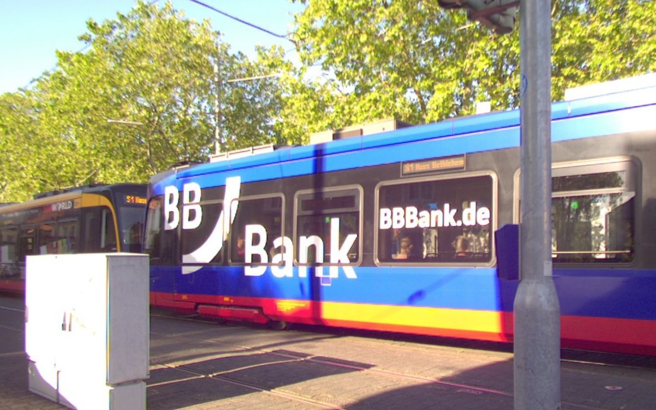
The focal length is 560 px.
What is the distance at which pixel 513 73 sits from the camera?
185cm

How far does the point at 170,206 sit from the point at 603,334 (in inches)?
382

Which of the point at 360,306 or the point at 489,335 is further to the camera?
the point at 360,306

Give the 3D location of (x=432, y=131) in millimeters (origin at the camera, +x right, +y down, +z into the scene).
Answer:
(1513, -1019, 8105)

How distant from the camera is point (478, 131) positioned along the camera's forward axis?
24.9 ft

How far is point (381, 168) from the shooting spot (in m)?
8.72

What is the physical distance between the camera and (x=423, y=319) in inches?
313

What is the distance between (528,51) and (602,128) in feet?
17.5

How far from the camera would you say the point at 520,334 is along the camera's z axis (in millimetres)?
6987

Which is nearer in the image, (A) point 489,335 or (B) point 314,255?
(A) point 489,335

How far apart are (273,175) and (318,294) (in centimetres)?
234

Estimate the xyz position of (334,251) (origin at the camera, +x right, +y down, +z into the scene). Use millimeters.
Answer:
(115, 731, 9159)

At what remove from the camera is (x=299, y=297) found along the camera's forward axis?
9.67 metres

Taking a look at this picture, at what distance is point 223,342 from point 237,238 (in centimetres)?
211

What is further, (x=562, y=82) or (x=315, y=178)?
(x=315, y=178)

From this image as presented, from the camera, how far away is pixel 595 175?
7.25 meters

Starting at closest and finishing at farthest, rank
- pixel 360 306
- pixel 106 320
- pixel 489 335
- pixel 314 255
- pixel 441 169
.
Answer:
pixel 106 320
pixel 489 335
pixel 441 169
pixel 360 306
pixel 314 255

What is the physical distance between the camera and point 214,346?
11.1 m

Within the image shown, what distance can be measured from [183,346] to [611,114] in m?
7.04

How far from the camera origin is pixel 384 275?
845 cm

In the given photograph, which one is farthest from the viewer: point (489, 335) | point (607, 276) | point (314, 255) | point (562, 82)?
point (314, 255)

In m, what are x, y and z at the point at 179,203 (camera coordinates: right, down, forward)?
(-3.15, -0.02, 12.55)

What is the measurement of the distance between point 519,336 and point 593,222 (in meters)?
2.86
